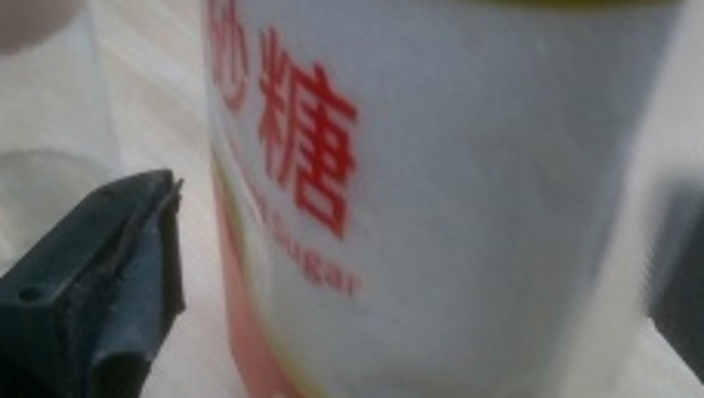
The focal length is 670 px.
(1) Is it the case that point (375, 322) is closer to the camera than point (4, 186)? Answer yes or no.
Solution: Yes.
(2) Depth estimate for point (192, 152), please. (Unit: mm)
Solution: 270 millimetres.
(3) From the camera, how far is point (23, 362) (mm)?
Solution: 67 millimetres.
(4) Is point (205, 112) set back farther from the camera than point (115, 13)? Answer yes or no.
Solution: No.
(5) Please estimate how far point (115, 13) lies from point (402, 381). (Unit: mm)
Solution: 332 millimetres.
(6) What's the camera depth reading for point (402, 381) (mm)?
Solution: 94 millimetres.
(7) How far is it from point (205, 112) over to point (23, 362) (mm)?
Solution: 234 millimetres.
